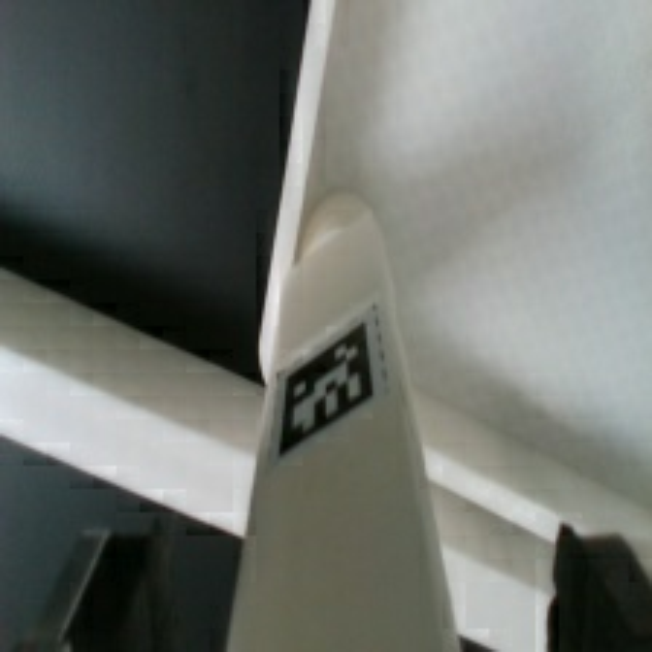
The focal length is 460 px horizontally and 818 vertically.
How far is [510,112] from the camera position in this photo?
0.162 meters

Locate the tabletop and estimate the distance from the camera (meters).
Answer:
(525, 234), 0.171 meters

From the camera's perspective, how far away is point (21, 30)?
159mm

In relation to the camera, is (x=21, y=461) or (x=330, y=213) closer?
(x=330, y=213)

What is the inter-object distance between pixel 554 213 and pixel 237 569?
0.513 ft

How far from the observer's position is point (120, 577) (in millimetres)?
80

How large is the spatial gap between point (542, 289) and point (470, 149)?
0.142 feet

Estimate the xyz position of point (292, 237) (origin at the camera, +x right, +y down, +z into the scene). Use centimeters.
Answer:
(-1.2, -1.5, 14.5)

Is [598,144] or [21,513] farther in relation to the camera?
[21,513]

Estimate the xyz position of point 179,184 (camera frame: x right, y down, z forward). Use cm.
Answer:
(-5.6, -2.8, 17.1)

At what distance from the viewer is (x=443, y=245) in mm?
173

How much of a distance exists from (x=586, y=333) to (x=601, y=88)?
0.172 feet

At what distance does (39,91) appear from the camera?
6.46 inches

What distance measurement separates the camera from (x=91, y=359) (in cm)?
16.8

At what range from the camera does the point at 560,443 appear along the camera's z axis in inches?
7.49

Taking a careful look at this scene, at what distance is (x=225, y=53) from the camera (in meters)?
0.160

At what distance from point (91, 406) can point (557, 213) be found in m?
0.172

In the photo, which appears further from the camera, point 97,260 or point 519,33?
point 97,260
